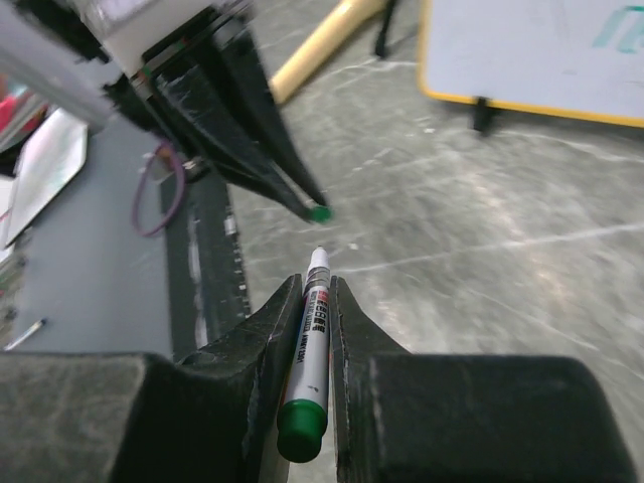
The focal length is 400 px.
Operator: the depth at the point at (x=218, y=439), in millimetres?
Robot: The camera is 56 millimetres from the point at (x=218, y=439).
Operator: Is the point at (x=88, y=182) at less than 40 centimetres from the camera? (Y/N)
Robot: N
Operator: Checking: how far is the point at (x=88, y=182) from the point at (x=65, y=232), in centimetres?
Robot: It comes to 11.1 centimetres.
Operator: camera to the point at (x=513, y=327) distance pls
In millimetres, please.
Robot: Around 292 millimetres.
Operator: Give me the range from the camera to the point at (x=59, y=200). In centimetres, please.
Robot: It's roughly 81.8 centimetres from the lens.
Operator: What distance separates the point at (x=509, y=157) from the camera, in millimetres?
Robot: It's about 349 millimetres away.
